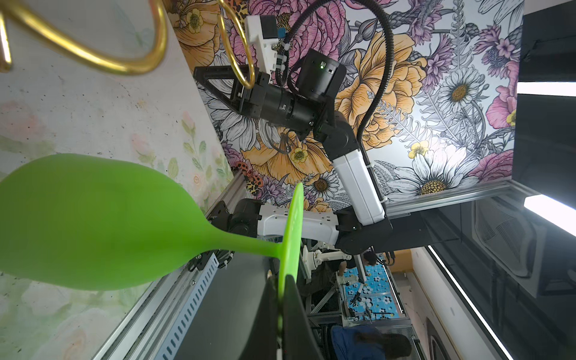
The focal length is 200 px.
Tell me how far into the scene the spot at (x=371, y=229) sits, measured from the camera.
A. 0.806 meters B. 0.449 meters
B.
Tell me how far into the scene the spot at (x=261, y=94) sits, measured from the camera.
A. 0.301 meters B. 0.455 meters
A.
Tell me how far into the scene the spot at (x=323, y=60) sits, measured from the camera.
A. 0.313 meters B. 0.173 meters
A.
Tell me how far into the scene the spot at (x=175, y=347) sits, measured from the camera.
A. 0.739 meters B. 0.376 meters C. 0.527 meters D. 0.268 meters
B.
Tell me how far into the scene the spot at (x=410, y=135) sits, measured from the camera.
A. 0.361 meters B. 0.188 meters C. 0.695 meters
C.
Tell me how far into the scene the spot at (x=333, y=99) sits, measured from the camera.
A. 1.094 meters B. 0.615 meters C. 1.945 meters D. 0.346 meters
D.
